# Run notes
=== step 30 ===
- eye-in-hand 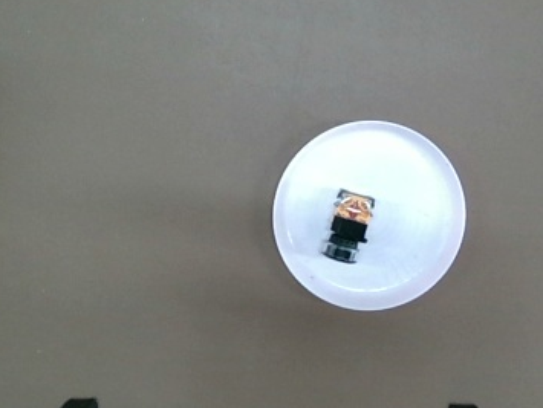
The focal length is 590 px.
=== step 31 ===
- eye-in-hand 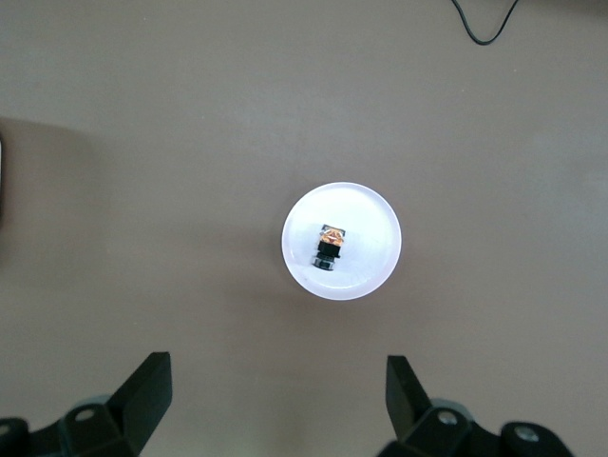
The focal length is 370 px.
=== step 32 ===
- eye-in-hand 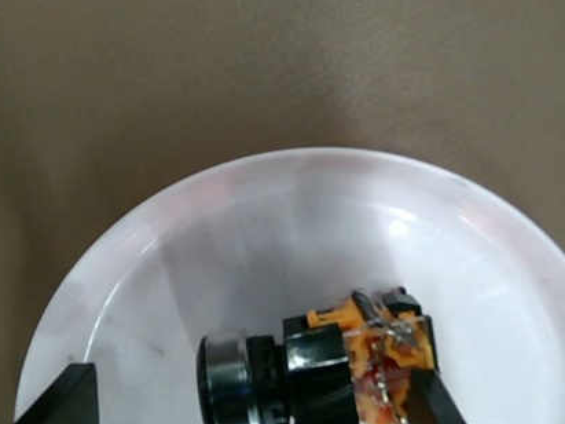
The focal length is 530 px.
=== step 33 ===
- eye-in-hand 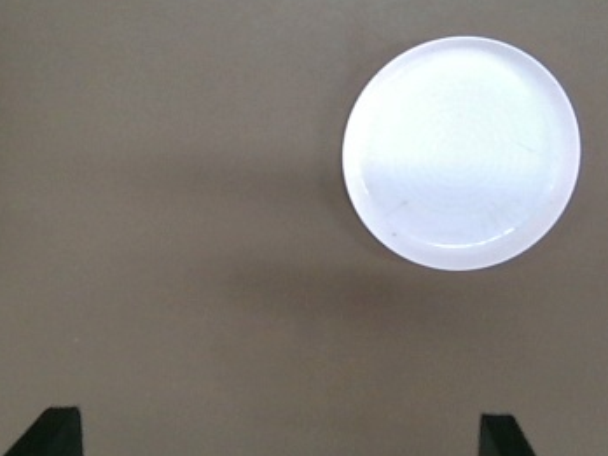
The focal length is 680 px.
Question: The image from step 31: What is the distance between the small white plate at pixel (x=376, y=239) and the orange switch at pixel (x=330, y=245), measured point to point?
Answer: roughly 7.9 cm

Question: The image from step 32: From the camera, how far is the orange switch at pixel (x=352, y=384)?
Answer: I'd estimate 14.5 cm.

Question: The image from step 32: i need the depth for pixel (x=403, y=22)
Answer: About 15.9 cm.

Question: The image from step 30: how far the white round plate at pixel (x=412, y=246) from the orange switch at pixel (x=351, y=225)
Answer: ~7.3 cm

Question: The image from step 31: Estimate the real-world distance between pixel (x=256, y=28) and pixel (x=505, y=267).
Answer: That's roughly 54.0 cm.

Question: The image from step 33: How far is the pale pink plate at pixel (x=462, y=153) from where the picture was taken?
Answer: That's 53.5 cm.

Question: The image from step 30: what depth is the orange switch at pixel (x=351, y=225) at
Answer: Somewhere near 55.3 cm.

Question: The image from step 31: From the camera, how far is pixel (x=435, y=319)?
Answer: Pixel (x=435, y=319) sits about 60.9 cm away.

